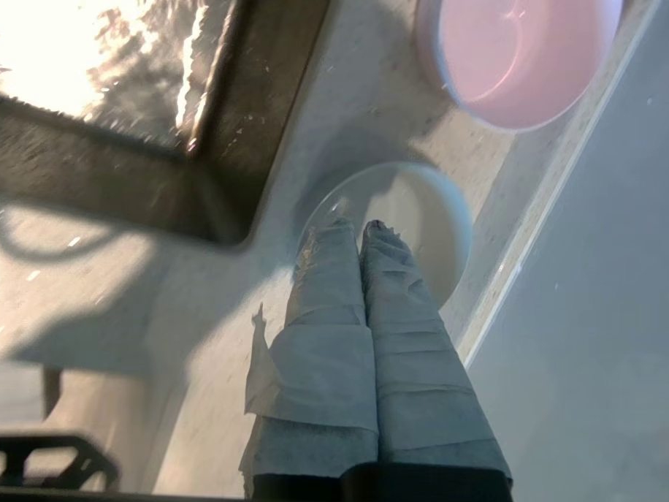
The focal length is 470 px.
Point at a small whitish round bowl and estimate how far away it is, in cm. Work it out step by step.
Position in the image: (510, 52)
Edges: (423, 65), (599, 65)
Span in the image = 599 − 423 = 176 px
Real span ≈ 10.8 cm
Distance = focal length × real span / span in the image = 470 × 10.8 / 176 = 28.8 cm
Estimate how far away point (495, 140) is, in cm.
32.5
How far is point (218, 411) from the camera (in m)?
0.348
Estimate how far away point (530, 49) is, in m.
0.306
